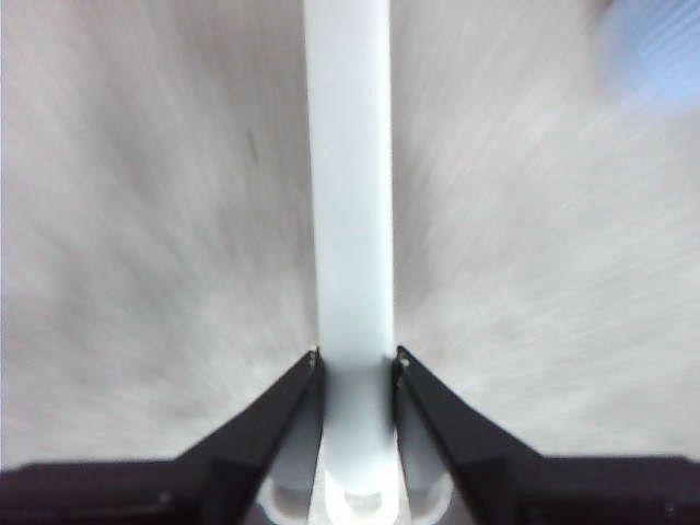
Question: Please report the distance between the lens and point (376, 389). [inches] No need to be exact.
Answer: about 5 inches

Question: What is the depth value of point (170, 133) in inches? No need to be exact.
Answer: about 8 inches

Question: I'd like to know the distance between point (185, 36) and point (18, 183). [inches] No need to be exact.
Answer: about 3 inches

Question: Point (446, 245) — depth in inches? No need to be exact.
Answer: about 8 inches

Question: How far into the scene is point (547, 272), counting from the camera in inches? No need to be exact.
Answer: about 8 inches

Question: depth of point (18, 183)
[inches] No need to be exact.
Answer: about 7 inches

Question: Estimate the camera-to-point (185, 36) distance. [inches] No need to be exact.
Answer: about 8 inches

